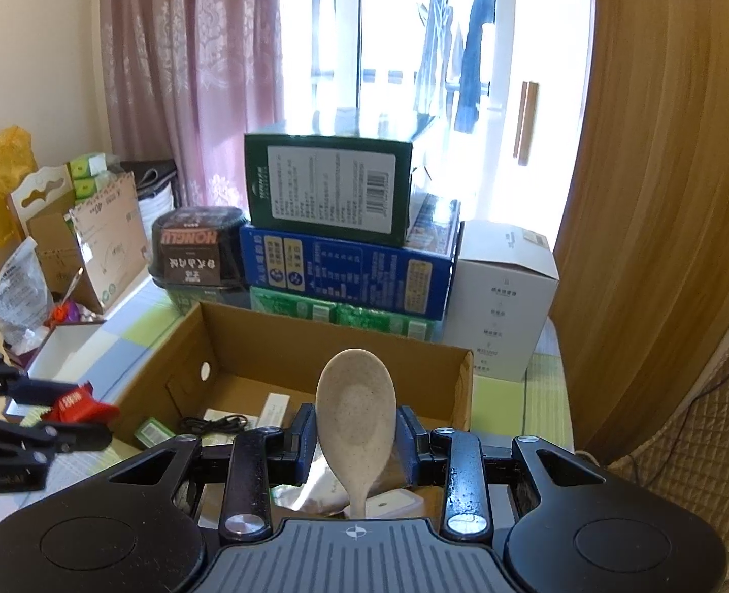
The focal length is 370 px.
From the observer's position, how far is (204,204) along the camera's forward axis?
1562mm

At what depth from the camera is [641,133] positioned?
1.400ft

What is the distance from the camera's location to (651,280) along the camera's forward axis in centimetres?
55.1

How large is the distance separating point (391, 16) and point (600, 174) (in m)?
1.134

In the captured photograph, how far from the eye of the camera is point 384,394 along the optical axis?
126 mm

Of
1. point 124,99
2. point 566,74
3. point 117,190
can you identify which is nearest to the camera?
point 566,74

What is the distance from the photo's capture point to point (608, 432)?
782 millimetres

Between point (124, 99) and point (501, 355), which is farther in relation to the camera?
point (124, 99)

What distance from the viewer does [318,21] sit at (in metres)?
1.224

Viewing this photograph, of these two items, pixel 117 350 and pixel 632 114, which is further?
pixel 117 350

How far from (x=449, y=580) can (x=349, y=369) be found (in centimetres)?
8.8

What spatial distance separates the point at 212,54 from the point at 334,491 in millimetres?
1556

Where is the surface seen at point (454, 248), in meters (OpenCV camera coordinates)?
(0.110, -0.060, 0.455)

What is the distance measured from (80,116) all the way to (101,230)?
93.9 cm

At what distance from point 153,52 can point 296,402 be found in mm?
1664

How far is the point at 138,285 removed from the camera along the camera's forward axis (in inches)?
49.17

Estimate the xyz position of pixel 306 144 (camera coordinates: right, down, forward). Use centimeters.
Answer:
(-6.2, -16.8, 39.2)

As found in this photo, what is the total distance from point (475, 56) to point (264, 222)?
127.4cm

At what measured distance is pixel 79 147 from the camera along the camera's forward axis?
1423 mm

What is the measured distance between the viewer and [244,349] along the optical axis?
0.470 m

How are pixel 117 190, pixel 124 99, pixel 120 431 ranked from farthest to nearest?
pixel 124 99 → pixel 117 190 → pixel 120 431

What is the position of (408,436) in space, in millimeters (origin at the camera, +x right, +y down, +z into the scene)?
(13, 40, 103)
